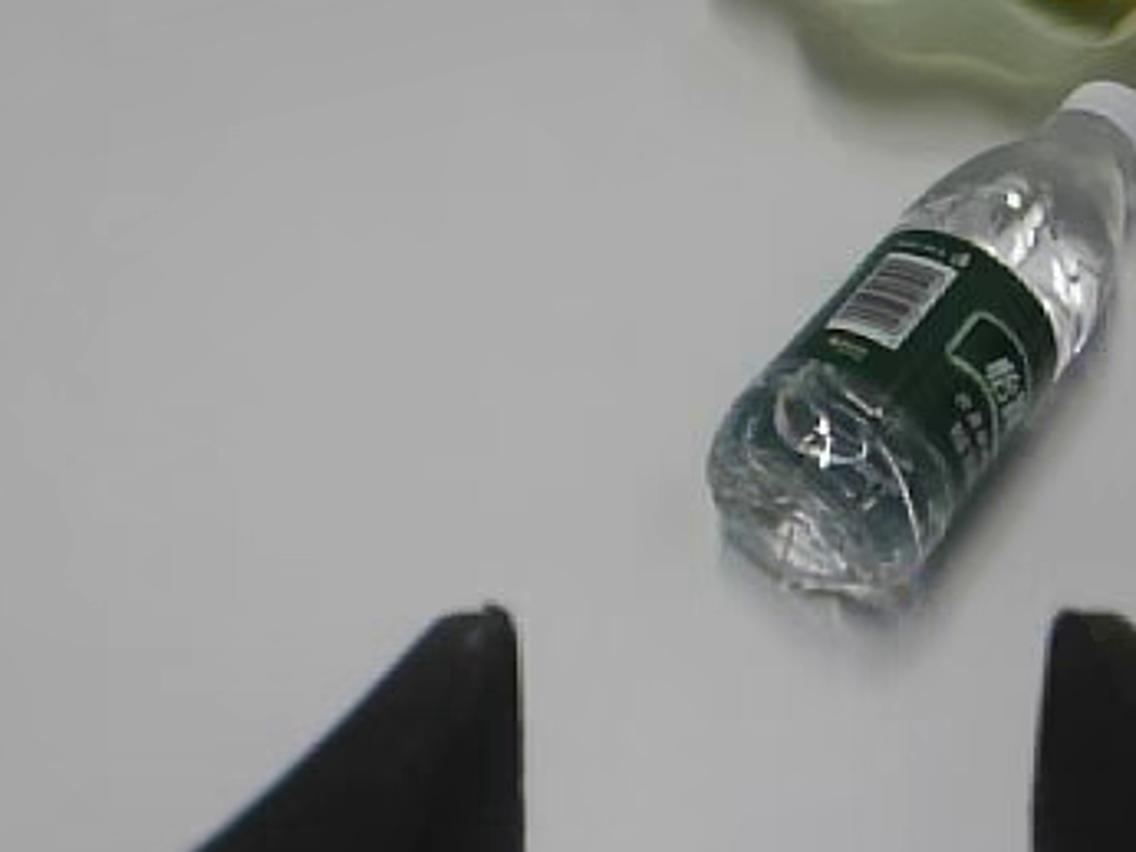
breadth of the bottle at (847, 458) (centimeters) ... 6
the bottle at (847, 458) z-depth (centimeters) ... 37
